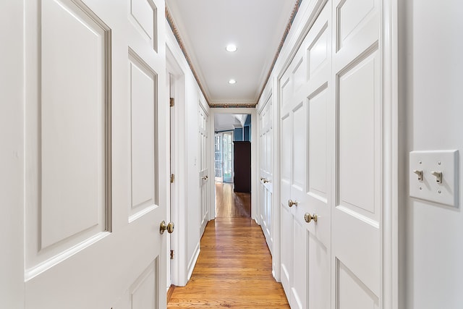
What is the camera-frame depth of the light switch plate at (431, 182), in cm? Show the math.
Opposite edges: (434, 150), (434, 202)
Actual size across the line of sight: about 11.6 cm
Size in the image = 202 - 150 = 52 px
Focal length: about 220 px
Distance from the camera = focal length * actual size / size in the image = 220 * 11.6 / 52 = 49.1 cm
